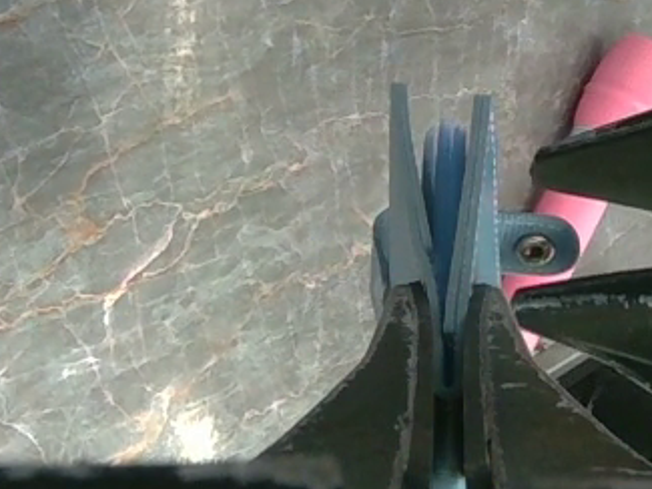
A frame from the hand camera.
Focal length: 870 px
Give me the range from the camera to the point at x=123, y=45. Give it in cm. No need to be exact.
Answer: 28 centimetres
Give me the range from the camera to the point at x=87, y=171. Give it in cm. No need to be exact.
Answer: 28 centimetres
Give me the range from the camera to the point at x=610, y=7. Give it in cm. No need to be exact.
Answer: 47 centimetres
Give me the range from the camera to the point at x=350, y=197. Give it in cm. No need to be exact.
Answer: 37 centimetres
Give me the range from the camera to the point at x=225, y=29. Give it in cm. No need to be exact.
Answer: 30 centimetres
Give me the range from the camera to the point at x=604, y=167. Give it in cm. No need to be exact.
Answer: 23 centimetres
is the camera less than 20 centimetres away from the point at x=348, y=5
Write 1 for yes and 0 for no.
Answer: 0
